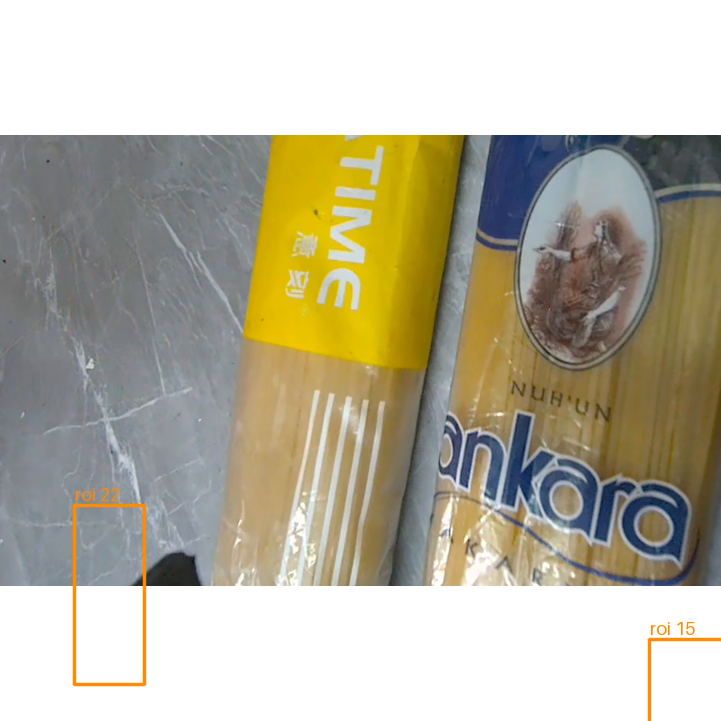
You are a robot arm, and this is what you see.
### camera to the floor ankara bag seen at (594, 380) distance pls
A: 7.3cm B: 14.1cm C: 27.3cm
B

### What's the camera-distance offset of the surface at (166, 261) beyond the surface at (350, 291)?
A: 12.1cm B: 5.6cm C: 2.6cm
A

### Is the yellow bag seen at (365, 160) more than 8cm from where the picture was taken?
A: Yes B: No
A

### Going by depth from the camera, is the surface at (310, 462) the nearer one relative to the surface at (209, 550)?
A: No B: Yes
B

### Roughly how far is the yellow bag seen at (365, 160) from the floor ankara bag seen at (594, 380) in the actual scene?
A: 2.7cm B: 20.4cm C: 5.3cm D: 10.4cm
D

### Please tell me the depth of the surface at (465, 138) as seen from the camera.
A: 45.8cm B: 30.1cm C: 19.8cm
C

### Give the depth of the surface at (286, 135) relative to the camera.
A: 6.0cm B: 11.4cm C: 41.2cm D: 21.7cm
D

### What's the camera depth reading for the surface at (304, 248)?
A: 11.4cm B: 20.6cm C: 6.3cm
B

